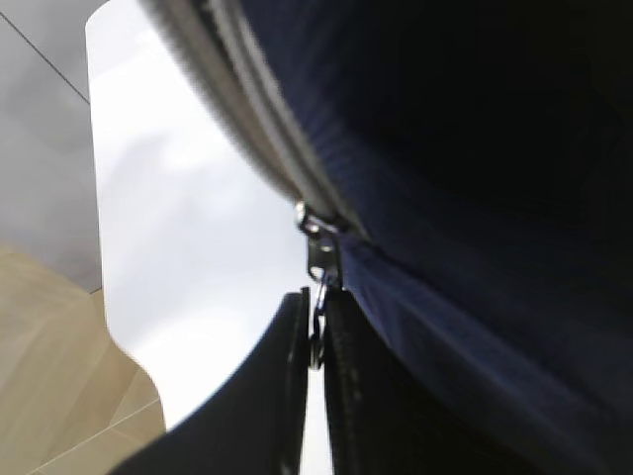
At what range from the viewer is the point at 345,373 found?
82 millimetres

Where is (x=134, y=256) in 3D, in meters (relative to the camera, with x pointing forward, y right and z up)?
(0.285, -0.108, -0.022)

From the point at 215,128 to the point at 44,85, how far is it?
0.905 metres

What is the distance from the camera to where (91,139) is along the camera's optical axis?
1.160 metres

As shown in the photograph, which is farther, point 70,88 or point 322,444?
point 70,88

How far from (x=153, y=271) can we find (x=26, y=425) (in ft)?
4.403

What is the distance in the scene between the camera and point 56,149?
3.784 ft

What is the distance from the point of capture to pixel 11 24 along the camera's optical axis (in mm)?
942

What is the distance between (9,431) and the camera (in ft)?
4.286

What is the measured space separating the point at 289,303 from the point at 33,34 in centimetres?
109.4

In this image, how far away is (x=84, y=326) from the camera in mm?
1448

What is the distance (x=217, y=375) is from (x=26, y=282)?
1740 mm

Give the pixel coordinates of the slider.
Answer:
[320,253]

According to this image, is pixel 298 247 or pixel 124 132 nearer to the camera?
pixel 298 247

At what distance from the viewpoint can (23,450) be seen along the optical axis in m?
1.255

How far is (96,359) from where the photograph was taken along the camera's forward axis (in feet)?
4.423

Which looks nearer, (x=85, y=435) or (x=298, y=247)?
(x=298, y=247)

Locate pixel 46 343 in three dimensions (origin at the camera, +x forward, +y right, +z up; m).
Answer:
(1.464, -0.813, -0.371)
